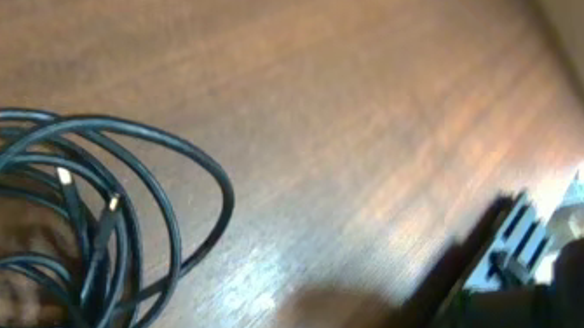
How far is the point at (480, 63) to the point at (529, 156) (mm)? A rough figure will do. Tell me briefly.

The point at (529, 156) lies at a distance from the point at (480, 63) of about 118 mm.

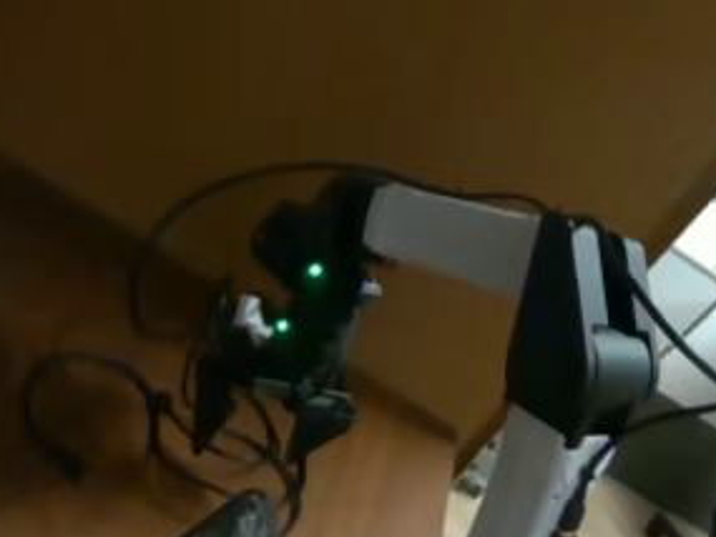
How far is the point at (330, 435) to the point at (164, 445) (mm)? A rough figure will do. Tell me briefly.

The point at (164, 445) lies at a distance from the point at (330, 435) of about 175 mm.

